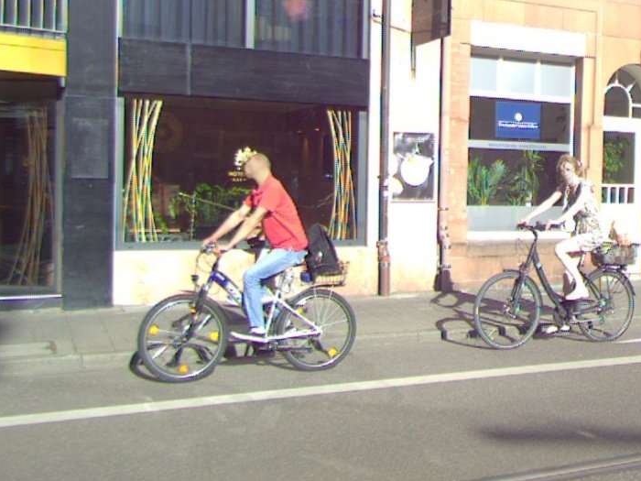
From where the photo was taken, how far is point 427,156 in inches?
452

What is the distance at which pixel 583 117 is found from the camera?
1239 cm

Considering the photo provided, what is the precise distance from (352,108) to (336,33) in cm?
95

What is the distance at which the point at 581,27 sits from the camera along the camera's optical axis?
40.0 feet

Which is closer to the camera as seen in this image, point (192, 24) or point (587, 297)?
point (587, 297)

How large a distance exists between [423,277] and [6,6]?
5.48m

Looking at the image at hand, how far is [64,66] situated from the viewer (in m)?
10.3

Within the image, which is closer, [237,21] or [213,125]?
[237,21]

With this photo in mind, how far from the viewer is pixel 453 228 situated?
38.9ft

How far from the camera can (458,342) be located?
28.0 ft

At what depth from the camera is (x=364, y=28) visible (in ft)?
37.0

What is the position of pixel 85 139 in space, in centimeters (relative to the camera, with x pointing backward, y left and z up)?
(-1035, 239, 105)

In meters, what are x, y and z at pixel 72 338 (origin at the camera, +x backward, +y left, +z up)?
(-8.55, 2.05, -0.80)

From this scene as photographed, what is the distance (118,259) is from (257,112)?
192 inches

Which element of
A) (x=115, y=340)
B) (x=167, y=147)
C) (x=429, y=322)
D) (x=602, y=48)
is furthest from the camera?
(x=167, y=147)

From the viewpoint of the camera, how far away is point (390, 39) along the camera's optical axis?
11.3 meters

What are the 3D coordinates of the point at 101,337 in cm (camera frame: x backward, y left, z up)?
(-856, 182, -80)

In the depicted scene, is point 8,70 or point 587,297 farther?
point 8,70

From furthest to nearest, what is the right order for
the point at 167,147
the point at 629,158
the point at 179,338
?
the point at 167,147 → the point at 629,158 → the point at 179,338

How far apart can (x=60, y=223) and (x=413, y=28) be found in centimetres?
455

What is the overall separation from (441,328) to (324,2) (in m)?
4.58

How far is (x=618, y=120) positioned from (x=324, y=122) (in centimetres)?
441

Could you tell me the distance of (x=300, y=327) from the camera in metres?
7.72
